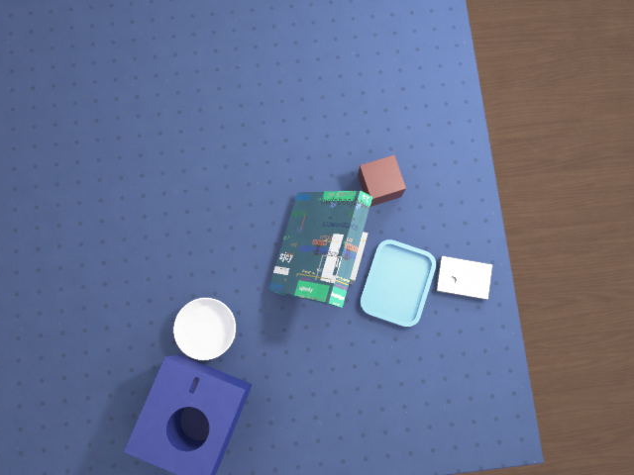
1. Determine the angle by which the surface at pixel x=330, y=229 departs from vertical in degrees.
around 41 deg
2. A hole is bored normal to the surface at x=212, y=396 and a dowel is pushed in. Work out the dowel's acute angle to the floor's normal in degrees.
around 0 deg
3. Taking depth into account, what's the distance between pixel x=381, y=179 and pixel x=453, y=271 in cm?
around 16.2 cm
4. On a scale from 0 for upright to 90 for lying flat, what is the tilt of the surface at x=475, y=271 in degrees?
around 90 deg
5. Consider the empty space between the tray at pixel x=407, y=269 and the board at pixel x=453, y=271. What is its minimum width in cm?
around 0.6 cm
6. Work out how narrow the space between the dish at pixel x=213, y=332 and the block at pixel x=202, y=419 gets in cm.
around 0.6 cm
